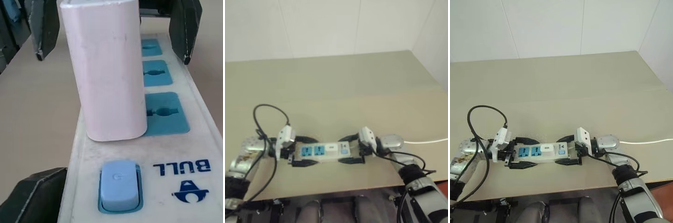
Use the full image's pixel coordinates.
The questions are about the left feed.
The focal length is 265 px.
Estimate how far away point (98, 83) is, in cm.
8.3
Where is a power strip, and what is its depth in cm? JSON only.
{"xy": [153, 191], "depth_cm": 7.7}
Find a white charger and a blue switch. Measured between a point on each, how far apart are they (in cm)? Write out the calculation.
White charger: at (104, 63), depth ≈ 8.0 cm
Blue switch: at (119, 185), depth ≈ 7.6 cm
Gap in the image plane ≈ 3.6 cm
Depth gap = 8.0 - 7.6 = 0.4 cm
Distance = sqrt(gap in the image plane^2 + depth gap^2) = sqrt(3.6^2 + 0.4^2) = 3.6 cm
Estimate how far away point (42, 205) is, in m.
0.074
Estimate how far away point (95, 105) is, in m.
0.087
